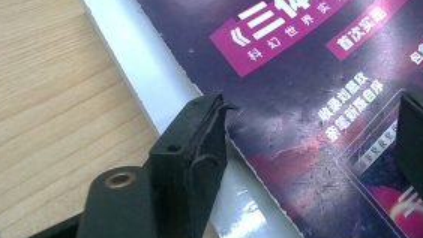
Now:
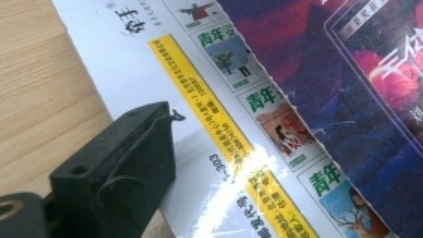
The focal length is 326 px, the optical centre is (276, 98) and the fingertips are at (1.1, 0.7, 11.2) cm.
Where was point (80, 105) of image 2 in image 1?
[100, 76]
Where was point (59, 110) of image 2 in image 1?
[81, 80]
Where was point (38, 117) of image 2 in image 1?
[63, 86]
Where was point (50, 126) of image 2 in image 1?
[74, 94]
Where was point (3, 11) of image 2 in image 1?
out of view
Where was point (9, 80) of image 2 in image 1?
[37, 54]
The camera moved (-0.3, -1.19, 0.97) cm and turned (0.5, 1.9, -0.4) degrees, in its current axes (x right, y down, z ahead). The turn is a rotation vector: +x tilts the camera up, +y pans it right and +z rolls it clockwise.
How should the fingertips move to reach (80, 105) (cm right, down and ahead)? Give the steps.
Match in image 1: (100, 76)
Lens distortion: small
Corrected for the turn = (100, 76) rotated by (-0.5, -1.9, 0.4) degrees = (86, 77)
Disparity in y = 77 - 105 = -28 px
Pixels from centre = 77 - 98 = -21 px
Depth = (focal length * move down - pixels from centre * move ahead) / disparity = (326 * (-1.19) - (-21) * 0.97) / (-28) = (-387.94 - (-20.37)) / (-28) = -367.57 / (-28) = 13.1 cm
Right of the camera = (x - centre x) * depth / focal length = (80 - 276) * 13.1 / 326 = -7.9 cm
Down from the camera = (y - centre y) * depth / focal length = (105 - 98) * 13.1 / 326 = 0.3 cm
From the fingertips = (right, down, depth) - fingertips = (-7.9, 0.3, 13.1) - (1.1, 0.7, 11.2) = (-9.0, -0.4, 1.9) cm
Between the fingers? no
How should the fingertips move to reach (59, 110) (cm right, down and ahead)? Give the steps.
Match in image 1: (81, 80)
Lens distortion: small
Corrected for the turn = (81, 80) rotated by (-0.5, -1.9, 0.4) degrees = (66, 81)
Disparity in y = 81 - 110 = -29 px
Pixels from centre = 81 - 98 = -17 px
Depth = (focal length * move down - pixels from centre * move ahead) / disparity = (326 * (-1.19) - (-17) * 0.97) / (-29) = (-387.94 - (-16.49)) / (-29) = -371.45 / (-29) = 12.8 cm
Right of the camera = (x - centre x) * depth / focal length = (59 - 276) * 12.8 / 326 = -8.5 cm
Down from the camera = (y - centre y) * depth / focal length = (110 - 98) * 12.8 / 326 = 0.5 cm
From the fingertips = (right, down, depth) - fingertips = (-8.5, 0.5, 12.8) - (1.1, 0.7, 11.2) = (-9.6, -0.2, 1.6) cm
Between the fingers? no
